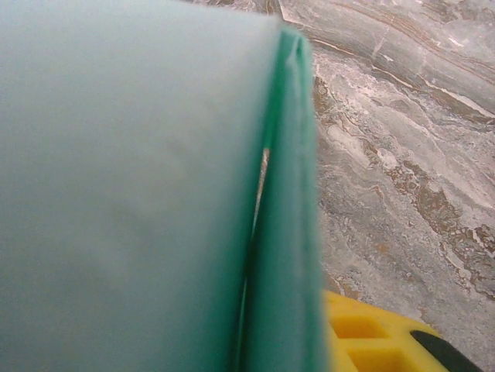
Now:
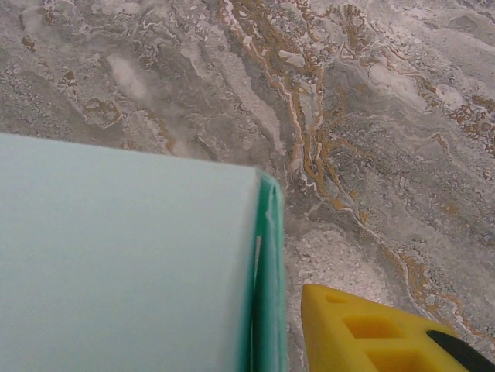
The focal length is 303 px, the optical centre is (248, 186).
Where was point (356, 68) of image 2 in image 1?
[318, 126]
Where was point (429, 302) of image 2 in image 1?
hidden
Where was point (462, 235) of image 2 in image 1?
[389, 270]
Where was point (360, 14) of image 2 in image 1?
[324, 85]
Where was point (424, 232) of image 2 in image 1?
[360, 265]
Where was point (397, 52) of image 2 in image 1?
[350, 118]
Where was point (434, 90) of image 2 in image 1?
[376, 151]
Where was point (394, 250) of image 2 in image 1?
[335, 278]
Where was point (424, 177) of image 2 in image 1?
[363, 219]
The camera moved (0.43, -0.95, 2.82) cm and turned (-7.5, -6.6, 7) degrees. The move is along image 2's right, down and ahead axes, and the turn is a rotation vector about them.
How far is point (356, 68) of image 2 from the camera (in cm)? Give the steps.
Same point in image 1: (318, 126)
Lens distortion: small
Corrected for the turn = (318, 126) rotated by (7.5, 6.6, -7) degrees = (348, 70)
Parallax in x = 348 - 356 = -8 px, too small to triangulate
Depth ~ 17.6 cm
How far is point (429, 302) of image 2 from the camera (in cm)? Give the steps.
Same point in image 1: hidden, so can't triangulate
Depth ~ 15.7 cm
